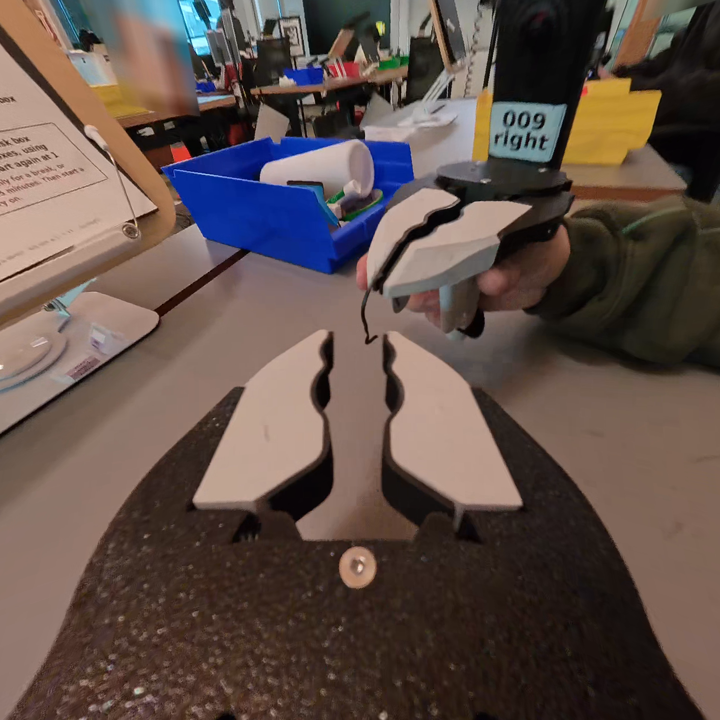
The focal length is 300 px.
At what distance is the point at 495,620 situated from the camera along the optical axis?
0.043m

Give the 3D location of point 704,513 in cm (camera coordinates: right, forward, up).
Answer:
(19.2, 16.8, -8.5)

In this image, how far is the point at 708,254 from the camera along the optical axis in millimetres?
195

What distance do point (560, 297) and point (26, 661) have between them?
0.370 meters

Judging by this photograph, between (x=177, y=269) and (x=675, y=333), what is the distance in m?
0.529

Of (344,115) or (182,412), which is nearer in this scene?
(182,412)

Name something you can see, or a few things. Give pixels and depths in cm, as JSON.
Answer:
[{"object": "yellow bin", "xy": [608, 120], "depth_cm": 51.6}, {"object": "blue bin", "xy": [272, 218], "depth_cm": 36.2}, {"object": "grey table", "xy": [584, 448], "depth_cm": 20.0}, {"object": "stand", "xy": [58, 175], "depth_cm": 22.9}]

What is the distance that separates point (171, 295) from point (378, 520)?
14.13 inches

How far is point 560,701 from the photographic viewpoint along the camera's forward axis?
0.121ft

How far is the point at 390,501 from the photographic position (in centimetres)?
7.7

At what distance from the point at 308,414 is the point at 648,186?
662mm

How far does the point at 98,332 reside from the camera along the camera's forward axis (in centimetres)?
29.9

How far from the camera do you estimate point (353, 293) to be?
1.150 feet

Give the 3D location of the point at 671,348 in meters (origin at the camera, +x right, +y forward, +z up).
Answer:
(0.220, 0.213, 0.008)

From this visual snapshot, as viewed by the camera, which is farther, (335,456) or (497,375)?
(497,375)

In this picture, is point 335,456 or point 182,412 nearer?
point 335,456

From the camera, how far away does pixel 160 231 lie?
0.287 meters

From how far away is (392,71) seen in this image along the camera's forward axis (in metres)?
3.529
